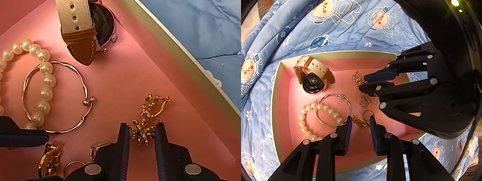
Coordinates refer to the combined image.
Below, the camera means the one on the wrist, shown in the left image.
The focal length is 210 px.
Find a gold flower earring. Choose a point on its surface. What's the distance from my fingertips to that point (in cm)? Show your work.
Where the fingertips would meet: pixel (142, 132), depth ≈ 12.9 cm
Gold flower earring: pixel (141, 133), depth ≈ 13.2 cm
Forward = object depth - fingertip depth = 13.2 - 12.9 = 0.3 cm
Right of the fingertips ≈ -0.1 cm
Down from the fingertips ≈ 0.1 cm
Straight-line distance = √(forward² + right² + down²) = √(0.3² + (-0.1)² + 0.1²) = 0.3 cm
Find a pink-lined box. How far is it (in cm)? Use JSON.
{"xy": [192, 96], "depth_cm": 12.6}
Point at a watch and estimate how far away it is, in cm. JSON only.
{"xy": [80, 14], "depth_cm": 9.9}
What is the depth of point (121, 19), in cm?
14.3
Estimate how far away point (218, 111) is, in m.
0.107
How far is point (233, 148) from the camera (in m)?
0.119
